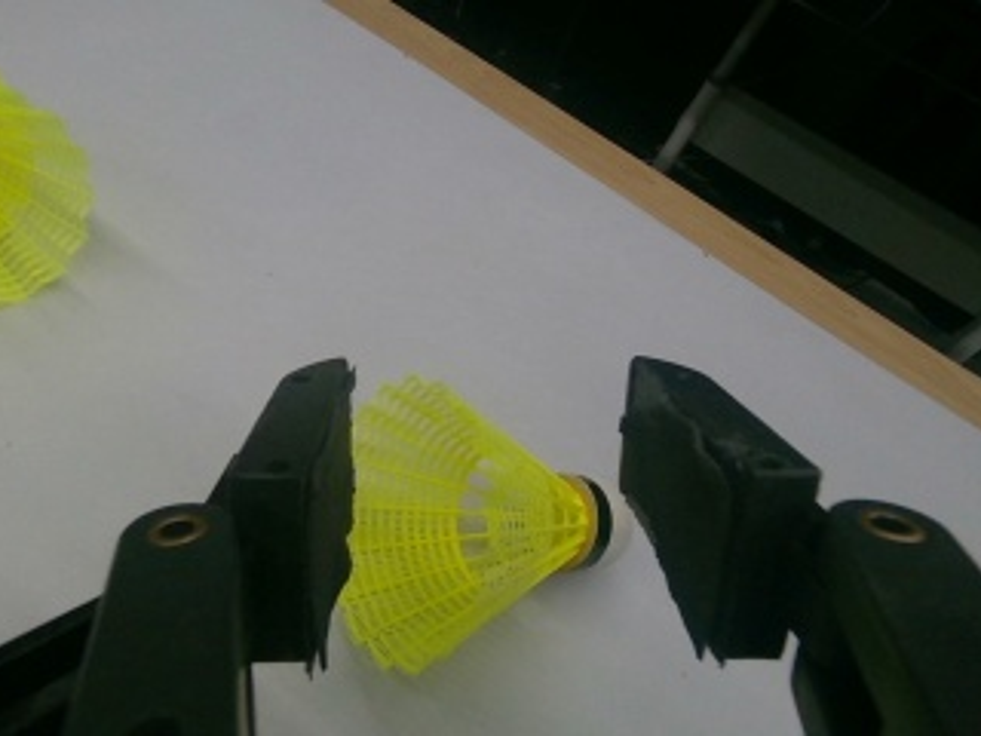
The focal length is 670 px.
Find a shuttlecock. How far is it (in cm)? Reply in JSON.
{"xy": [473, 522], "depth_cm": 18.5}
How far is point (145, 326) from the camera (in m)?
0.203
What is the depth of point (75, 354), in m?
0.189
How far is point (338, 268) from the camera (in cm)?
24.8
